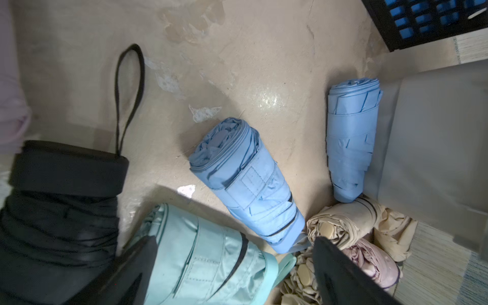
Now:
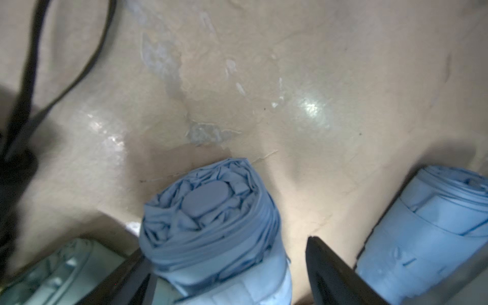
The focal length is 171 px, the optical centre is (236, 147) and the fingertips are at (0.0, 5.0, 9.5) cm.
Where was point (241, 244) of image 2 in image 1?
[243, 143]
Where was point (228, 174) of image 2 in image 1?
[224, 125]
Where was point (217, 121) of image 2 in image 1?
[206, 105]
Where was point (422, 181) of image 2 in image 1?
[331, 95]
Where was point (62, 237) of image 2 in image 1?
[144, 212]
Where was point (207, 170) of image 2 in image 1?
[212, 131]
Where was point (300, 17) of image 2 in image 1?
[225, 37]
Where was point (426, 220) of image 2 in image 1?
[342, 114]
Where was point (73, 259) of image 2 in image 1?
[161, 208]
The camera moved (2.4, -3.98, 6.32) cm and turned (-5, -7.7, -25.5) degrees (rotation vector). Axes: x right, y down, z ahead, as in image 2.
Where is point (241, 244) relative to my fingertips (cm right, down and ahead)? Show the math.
Same point in image 1: (243, 143)
Lens distortion: small
Without the rotation = (243, 143) rotated by (5, 7.7, 25.5) degrees = (270, 137)
Disparity in y = 137 - 244 = -107 px
Pixels from centre = 137 - 147 = -10 px
Depth = (focal length × move down - pixels from centre × move ahead) / disparity = (171 × (-3.98) - (-10) × 6.32) / (-107) = (-680.58 - (-63.2)) / (-107) = -617.38 / (-107) = 5.8 cm
Right of the camera ≈ 0.2 cm
Down from the camera ≈ 3.1 cm
From the fingertips = (right, down, depth) - fingertips = (0.2, 3.1, 5.8) - (0.0, 5.0, 9.5) = (0.2, -1.9, -3.7) cm
Between the fingers? no
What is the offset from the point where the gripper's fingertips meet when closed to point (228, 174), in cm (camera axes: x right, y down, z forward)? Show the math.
Same point in image 1: (224, 125)
Lens distortion: small
Without the rotation = (224, 125) rotated by (5, 7.7, 25.5) degrees = (260, 112)
Disparity in y = 112 - 174 = -62 px
Pixels from centre = 112 - 147 = -35 px
Depth = (focal length × move down - pixels from centre × move ahead) / disparity = (171 × (-3.98) - (-35) × 6.32) / (-62) = (-680.58 - (-221.2)) / (-62) = -459.38 / (-62) = 7.4 cm
Right of the camera = (x - centre x) × depth / focal length = (228 - 236) × 7.4 / 171 = -0.3 cm
Down from the camera = (y - centre y) × depth / focal length = (174 - 147) × 7.4 / 171 = 1.2 cm
From the fingertips = (right, down, depth) - fingertips = (-0.3, 1.2, 7.4) - (0.0, 5.0, 9.5) = (-0.3, -3.8, -2.1) cm
Between the fingers? no
